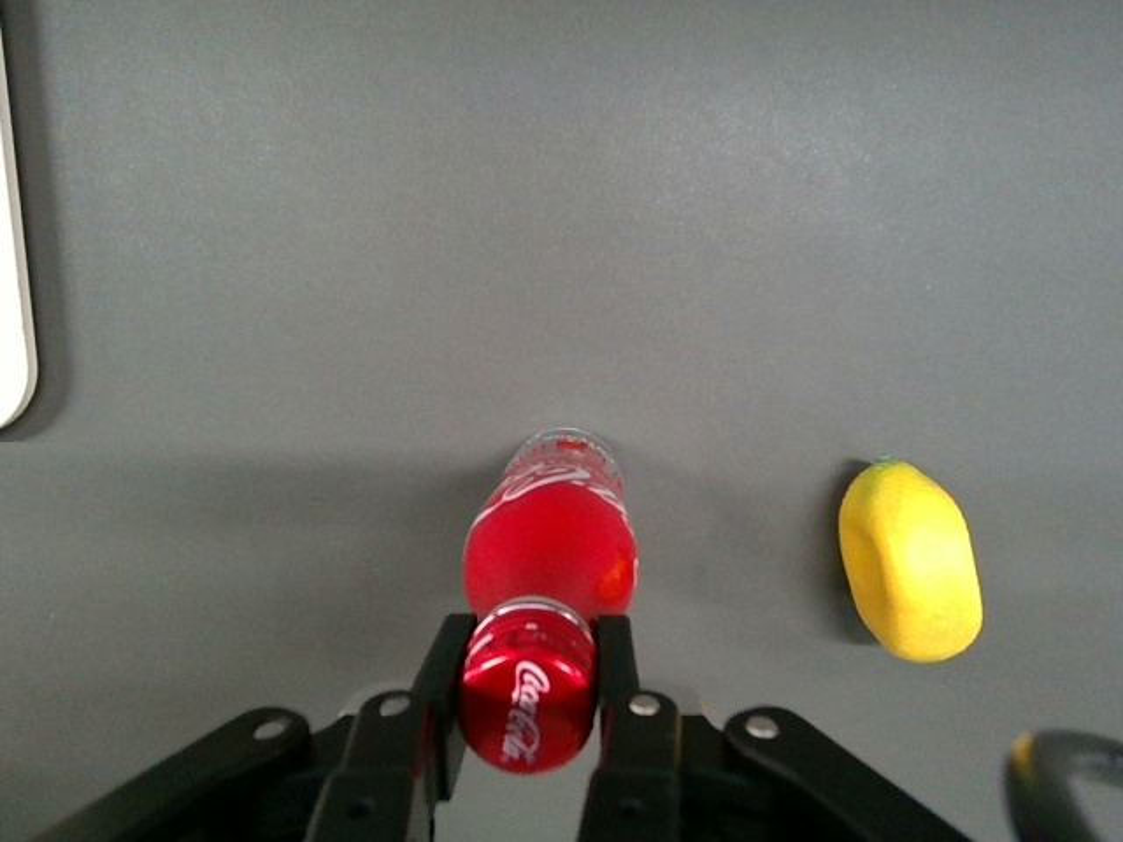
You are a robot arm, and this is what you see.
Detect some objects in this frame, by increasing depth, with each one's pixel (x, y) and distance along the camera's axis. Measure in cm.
yellow mango: [906, 546], 27.0 cm
white plastic object: [18, 356], 29.0 cm

